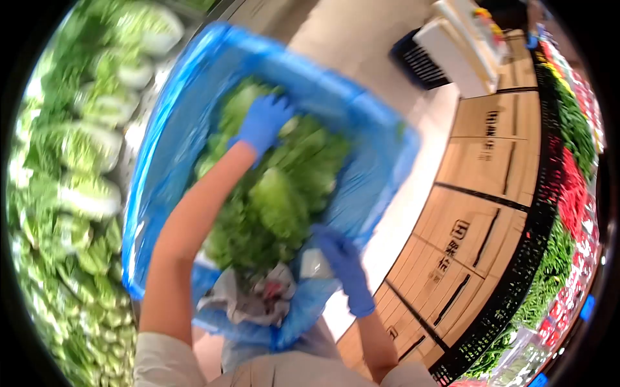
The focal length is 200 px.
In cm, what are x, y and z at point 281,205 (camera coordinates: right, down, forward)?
(-5.8, 1.5, 42.8)

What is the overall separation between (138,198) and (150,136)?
11.4cm

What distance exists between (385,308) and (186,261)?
135.2 cm

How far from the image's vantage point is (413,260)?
1162mm

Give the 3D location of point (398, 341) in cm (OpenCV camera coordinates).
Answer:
(57.1, 90.9, 91.7)

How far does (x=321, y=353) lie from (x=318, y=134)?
568 mm

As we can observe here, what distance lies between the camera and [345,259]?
0.937 ft

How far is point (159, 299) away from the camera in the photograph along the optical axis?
151 millimetres

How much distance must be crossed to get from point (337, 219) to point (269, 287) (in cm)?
24.6

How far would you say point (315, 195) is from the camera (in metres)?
0.502

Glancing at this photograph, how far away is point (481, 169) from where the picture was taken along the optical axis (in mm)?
852

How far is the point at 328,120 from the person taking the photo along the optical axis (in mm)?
466

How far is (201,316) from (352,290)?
0.354 metres

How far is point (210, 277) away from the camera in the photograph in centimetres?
45.0

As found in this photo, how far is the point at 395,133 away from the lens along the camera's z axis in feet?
1.026

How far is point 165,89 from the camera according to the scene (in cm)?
22.8

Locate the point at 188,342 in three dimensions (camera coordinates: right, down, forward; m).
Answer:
(-0.137, 0.165, 0.149)

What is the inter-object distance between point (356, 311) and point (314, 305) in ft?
0.368
